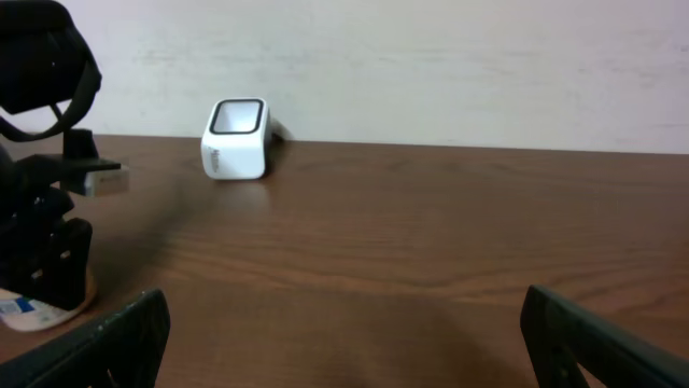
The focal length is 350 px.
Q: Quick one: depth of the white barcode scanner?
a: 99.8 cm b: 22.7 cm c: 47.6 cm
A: c
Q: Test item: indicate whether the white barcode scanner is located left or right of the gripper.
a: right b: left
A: b
